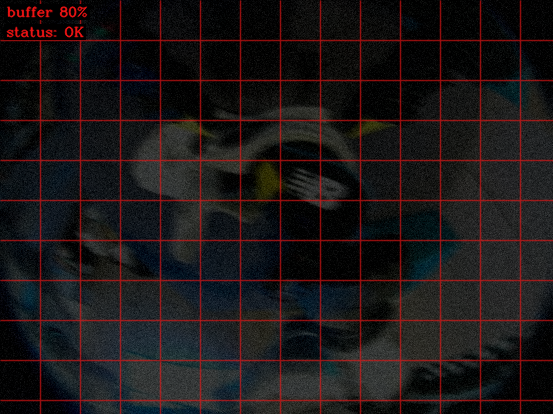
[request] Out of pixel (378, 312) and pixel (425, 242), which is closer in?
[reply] I'd say pixel (378, 312).
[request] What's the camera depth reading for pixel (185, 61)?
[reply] 15.2 cm from the camera.
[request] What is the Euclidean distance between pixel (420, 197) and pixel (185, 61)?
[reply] Just about 54.3 cm.
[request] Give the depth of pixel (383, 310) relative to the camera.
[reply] It's about 14.1 cm away.
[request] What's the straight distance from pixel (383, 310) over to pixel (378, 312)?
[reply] roughly 0.7 cm
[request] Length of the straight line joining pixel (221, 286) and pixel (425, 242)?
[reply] About 64.7 cm, straight-line.
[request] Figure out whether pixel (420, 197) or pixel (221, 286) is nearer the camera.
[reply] That would be pixel (420, 197).
